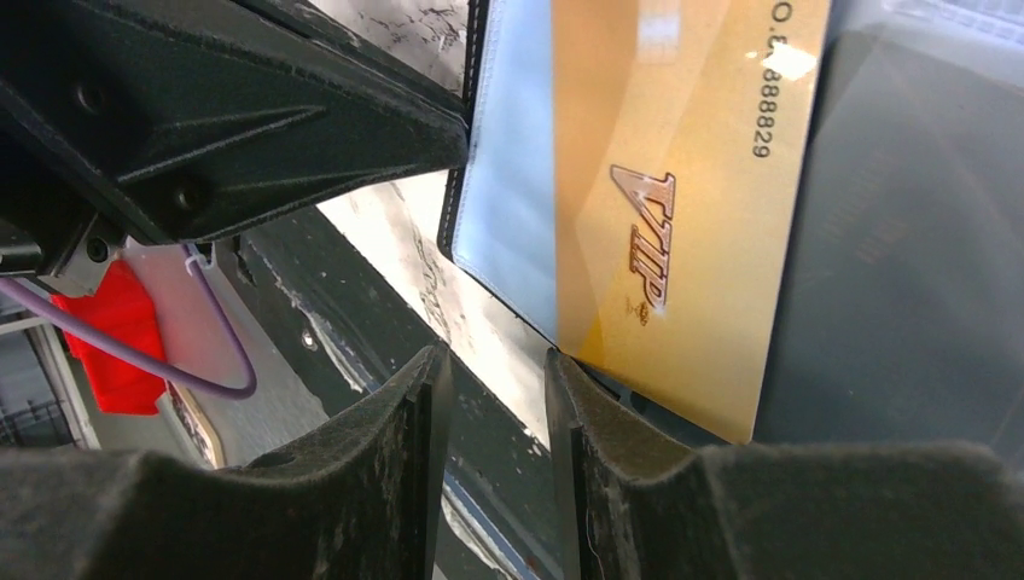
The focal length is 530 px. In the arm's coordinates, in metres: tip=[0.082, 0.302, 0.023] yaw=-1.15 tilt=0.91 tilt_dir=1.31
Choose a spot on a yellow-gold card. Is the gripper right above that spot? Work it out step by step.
Yellow-gold card: pixel (684, 75)
Going straight down, the gripper lands at: (529, 344)
Error right in the image ≈ 0.049 m
Error up in the image ≈ 0.073 m
Image right, in the arm's axes = (cos(yaw), sin(yaw)) = (cos(-1.15), sin(-1.15)) = (0.408, -0.913)
Image up, in the arm's axes = (-sin(yaw), cos(yaw)) = (0.913, 0.408)
Move = error right × image right + error up × image up = 0.049 × (0.408, -0.913) + 0.073 × (0.913, 0.408) = (0.087, -0.015) m
Goal = tip + move = (0.082, 0.302) + (0.087, -0.015) = (0.169, 0.287) m
Length of the move = √(0.087² + (-0.015)²) = 0.088 m
Lined up (within 0.02 m)? 0.088 ≥ 0.02, so no
